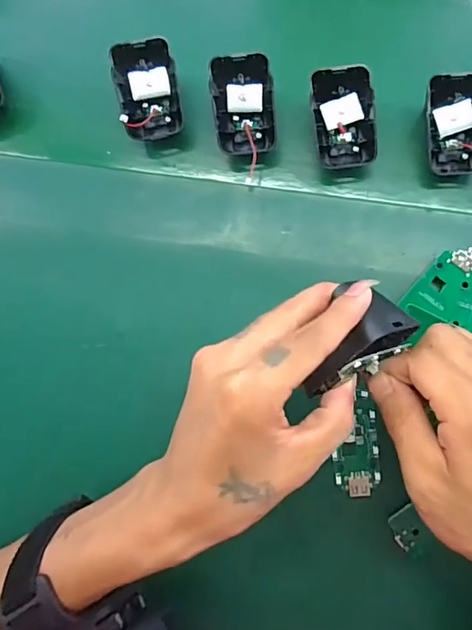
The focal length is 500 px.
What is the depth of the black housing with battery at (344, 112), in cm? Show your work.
Opposite edges: (338, 67), (351, 169)
Real size: about 7.4 cm
Size in the image = sqrt((351 - 338)^2 + (169 - 67)^2) = 103 px
Depth = focal length * real size / size in the image = 500 * 7.4 / 103 = 35.9 cm
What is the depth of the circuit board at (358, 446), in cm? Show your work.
Opposite edges: (358, 386), (367, 498)
Real size: about 7.2 cm
Size in the image = sqrt((367 - 358)^2 + (498 - 386)^2) = 112 px
Depth = focal length * real size / size in the image = 500 * 7.2 / 112 = 32.1 cm
